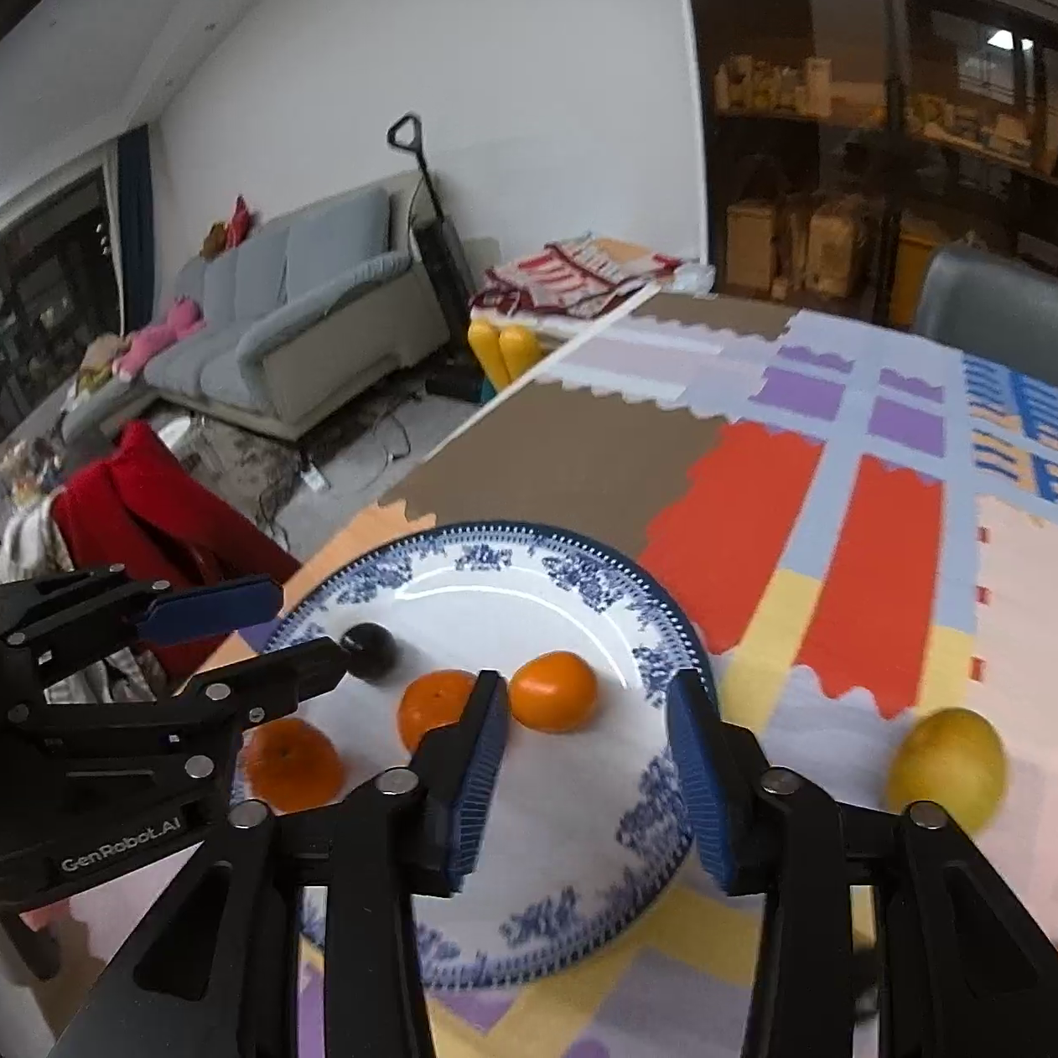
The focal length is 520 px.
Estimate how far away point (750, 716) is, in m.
0.192
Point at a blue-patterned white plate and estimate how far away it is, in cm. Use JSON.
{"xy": [586, 828], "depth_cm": 16.2}
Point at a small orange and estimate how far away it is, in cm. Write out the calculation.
Pixel: (553, 692)
Opposite edges: (552, 652), (552, 731)
Size in pixels = 731 - 652 = 79 px
Physical size ~ 2.9 cm
Distance from the camera = focal length * physical size / size in pixels = 520 * 2.9 / 79 = 19.1 cm
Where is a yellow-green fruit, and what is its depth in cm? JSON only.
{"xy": [949, 760], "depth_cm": 12.4}
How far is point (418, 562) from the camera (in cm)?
25.6
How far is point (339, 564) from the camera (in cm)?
27.3
